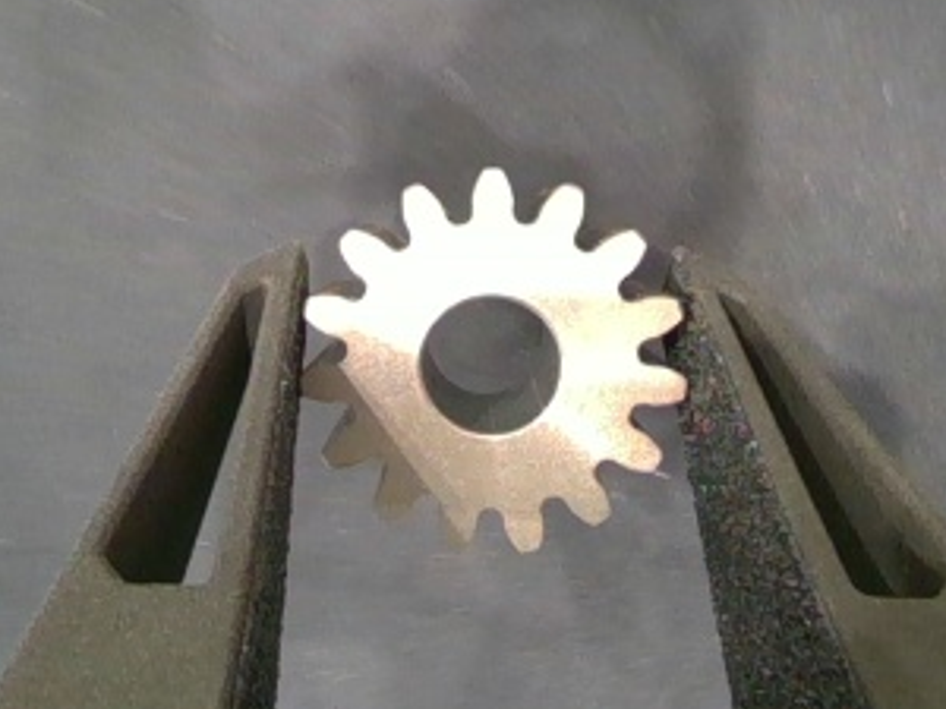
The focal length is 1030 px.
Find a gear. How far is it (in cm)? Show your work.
Position in the image: (506, 467)
Edges: (456, 532), (521, 224)
Size in the image = √((521 - 456)² + (532 - 224)²) = 315 px
True size ≈ 3.5 cm
Distance from the camera = focal length · true size / size in the image = 1030 · 3.5 / 315 = 11.4 cm
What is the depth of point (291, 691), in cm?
18.4
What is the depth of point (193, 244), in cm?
16.8
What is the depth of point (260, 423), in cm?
9.1
